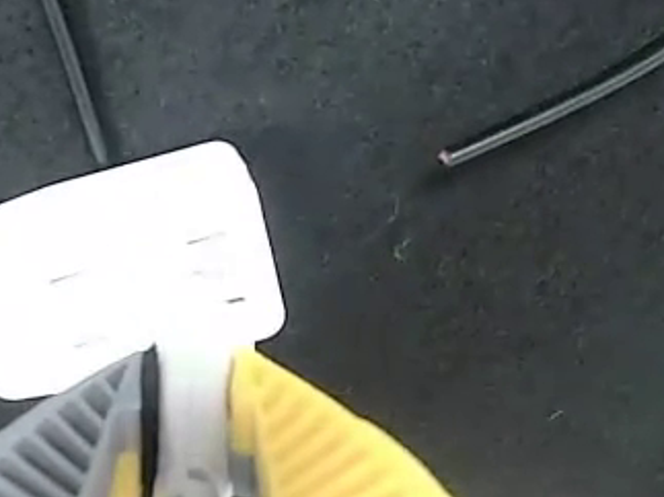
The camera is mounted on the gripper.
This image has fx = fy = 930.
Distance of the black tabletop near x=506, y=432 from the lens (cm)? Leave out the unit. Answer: 21.2
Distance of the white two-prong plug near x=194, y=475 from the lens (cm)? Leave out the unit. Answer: 12.4
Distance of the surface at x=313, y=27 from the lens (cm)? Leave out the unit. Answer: 16.5
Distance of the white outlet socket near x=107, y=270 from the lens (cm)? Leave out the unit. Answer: 14.6
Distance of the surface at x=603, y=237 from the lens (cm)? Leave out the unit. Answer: 20.3
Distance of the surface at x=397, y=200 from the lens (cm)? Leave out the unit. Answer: 18.3
